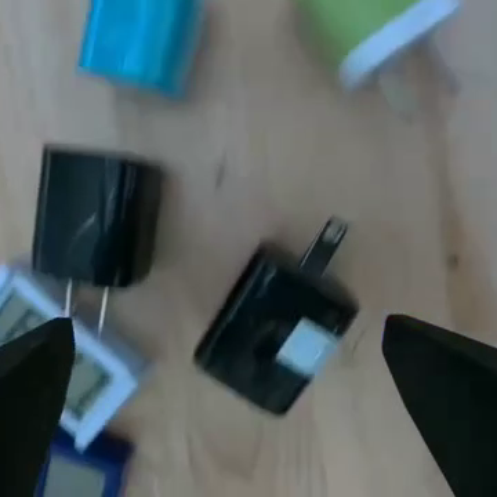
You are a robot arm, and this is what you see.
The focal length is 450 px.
### Which way would a fan aimed from the blue block at pixel [141, 40] at the green block at pixel [369, 32] push the air, right or left as seen by the camera?
Right.

### In the camera's view, which way would the blue block at pixel [141, 40] need to slide to line up with the green block at pixel [369, 32]: right or left?
Right.

